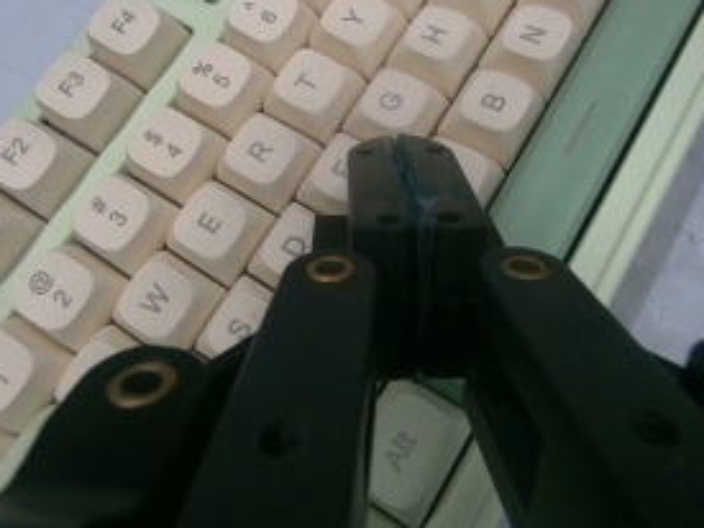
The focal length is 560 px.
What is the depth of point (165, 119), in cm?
12.1
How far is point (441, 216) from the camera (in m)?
0.084
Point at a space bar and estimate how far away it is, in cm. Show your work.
Pixel: (574, 147)
Edges: (581, 53), (653, 93)
Apparent size = √((653 − 581)² + (93 − 53)²) = 82 px
Actual size ≈ 1.7 cm
Depth = focal length × actual size / apparent size = 560 × 1.7 / 82 = 11.6 cm
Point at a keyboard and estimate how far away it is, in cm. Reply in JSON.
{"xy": [523, 34], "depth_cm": 12.1}
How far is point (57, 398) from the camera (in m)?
0.109
